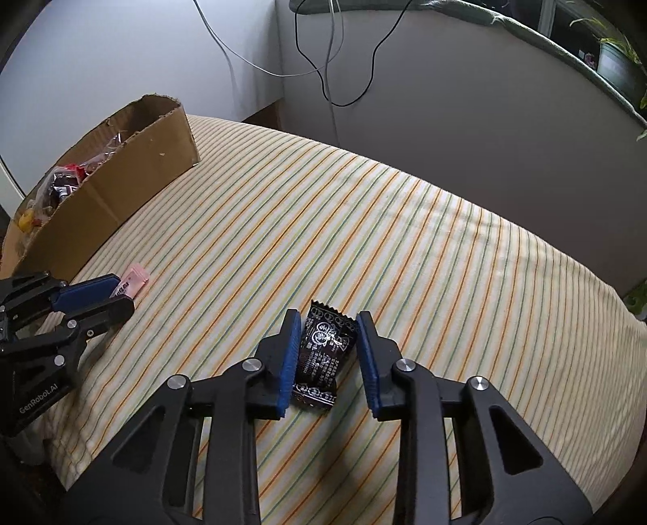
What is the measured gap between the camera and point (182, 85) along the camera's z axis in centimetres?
32.4

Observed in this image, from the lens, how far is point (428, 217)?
163 mm

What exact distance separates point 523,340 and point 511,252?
0.217 ft

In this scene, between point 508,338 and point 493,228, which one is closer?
point 508,338

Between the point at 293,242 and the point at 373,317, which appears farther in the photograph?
the point at 293,242

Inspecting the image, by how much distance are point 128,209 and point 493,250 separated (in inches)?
11.59

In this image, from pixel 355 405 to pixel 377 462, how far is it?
0.034 meters

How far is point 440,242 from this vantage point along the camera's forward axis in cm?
15.2

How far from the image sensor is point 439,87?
35.5 centimetres

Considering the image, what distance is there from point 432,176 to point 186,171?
50.6 centimetres

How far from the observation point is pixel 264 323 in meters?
0.127

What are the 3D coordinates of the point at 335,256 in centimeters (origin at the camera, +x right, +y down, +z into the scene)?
(0.6, 0.1, 14.8)

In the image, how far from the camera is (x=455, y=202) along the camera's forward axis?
0.560 ft

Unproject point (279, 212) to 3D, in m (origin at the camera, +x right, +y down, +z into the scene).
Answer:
(-0.031, -0.029, 0.167)

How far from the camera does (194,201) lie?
176 millimetres

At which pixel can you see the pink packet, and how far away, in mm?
[135, 279], 136 mm

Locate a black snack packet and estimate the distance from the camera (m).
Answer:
[323,357], 0.110 m

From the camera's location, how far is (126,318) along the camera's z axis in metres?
0.121

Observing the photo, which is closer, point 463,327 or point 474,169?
point 463,327
